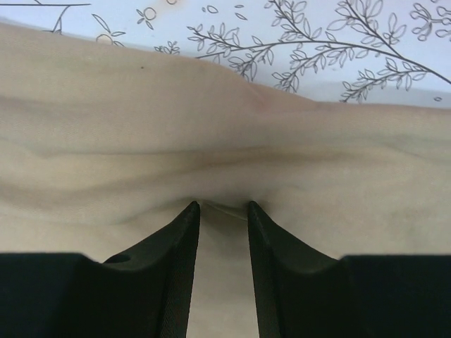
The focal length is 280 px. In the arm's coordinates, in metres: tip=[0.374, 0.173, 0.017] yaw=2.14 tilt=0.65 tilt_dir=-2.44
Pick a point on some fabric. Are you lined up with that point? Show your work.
Fabric: at (118, 135)
Where the gripper would land if lowered straight down: (223, 205)
Error right in the picture: about -0.055 m
Error up in the picture: about 0.039 m
Picture right, in the arm's axes = (cos(yaw), sin(yaw)) = (cos(2.14), sin(2.14)) = (-0.539, 0.842)
Picture up, in the arm's axes = (-sin(yaw), cos(yaw)) = (-0.842, -0.539)
Move = error right * picture right + error up * picture up = -0.055 * (-0.539, 0.842) + 0.039 * (-0.842, -0.539) = (-0.003, -0.067) m
Goal = tip + move = (0.374, 0.173) + (-0.003, -0.067) = (0.371, 0.106) m
Distance to move = sqrt((-0.003)^2 + (-0.067)^2) = 0.067 m
Lined up (within 0.02 m)? 0.067 >= 0.02, so no
